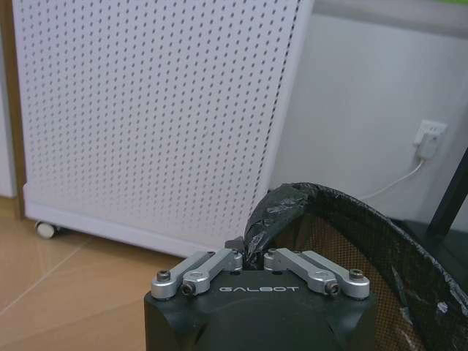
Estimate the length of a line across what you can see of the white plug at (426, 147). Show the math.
Actual span ≈ 8.9 cm
Opposite edges: (423, 158), (432, 133)
Span in the image = √((432 - 423)² + (158 - 133)²) = 27 px
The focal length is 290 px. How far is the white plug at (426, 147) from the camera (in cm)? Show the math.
Depth = focal length · actual span / span in the image = 290 · 8.9 / 27 = 95.6 cm
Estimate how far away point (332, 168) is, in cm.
108.4
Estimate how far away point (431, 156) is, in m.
0.976
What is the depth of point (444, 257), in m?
0.833
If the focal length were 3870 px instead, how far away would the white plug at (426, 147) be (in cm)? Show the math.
Depth = focal length · actual span / span in the image = 3870 · 8.9 / 27 = 1275.7 cm
